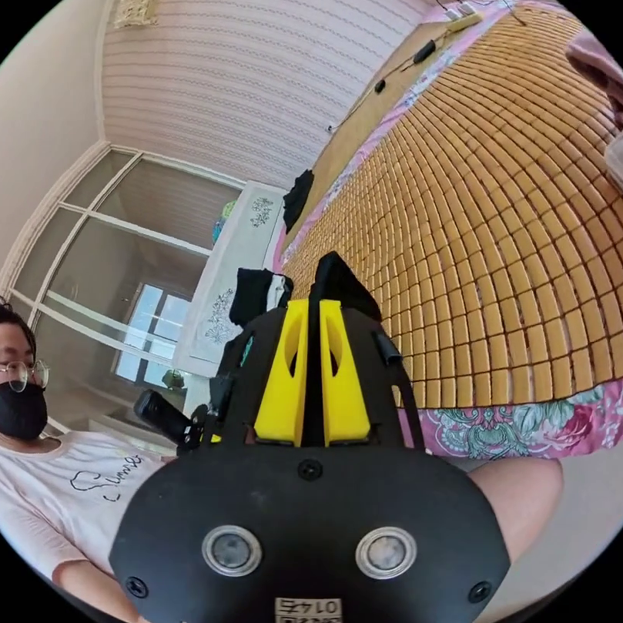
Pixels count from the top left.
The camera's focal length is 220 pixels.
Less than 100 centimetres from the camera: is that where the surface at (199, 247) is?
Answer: no
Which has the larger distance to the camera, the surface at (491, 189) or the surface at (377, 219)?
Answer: surface at (377, 219)
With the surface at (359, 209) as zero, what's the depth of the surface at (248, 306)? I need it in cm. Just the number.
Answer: 39.6
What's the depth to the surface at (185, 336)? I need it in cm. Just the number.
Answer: 138.4
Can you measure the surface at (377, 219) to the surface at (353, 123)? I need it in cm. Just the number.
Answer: 101.0
